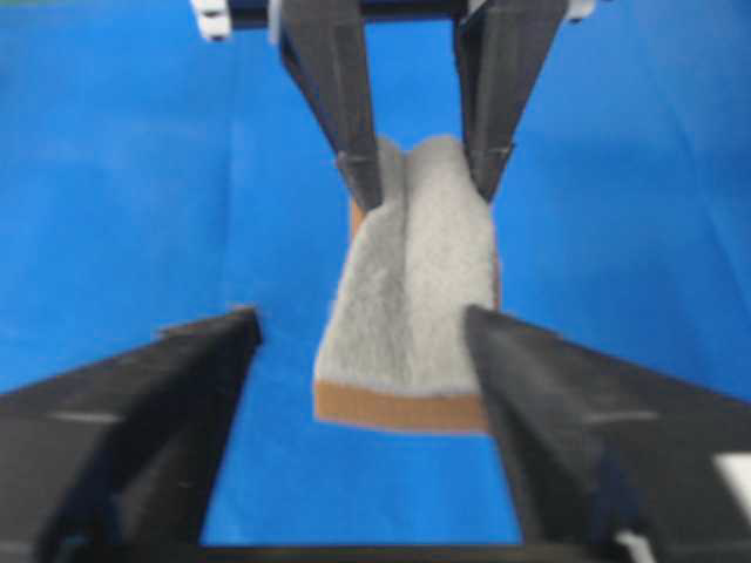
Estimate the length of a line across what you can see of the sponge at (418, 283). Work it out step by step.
Real size ≈ 4.8 cm
Edge pixels: (342, 277), (497, 291)
Apparent size = √((497 − 342)² + (291 − 277)²) = 156 px
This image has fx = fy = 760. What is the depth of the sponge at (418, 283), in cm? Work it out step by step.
Depth = focal length × real size ÷ apparent size = 760 × 4.8 ÷ 156 = 23.4 cm
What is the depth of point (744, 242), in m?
0.42
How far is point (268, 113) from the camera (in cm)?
52.4
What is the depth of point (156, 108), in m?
0.54
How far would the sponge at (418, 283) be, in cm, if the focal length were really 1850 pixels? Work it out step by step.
Depth = focal length × real size ÷ apparent size = 1850 × 4.8 ÷ 156 = 56.9 cm
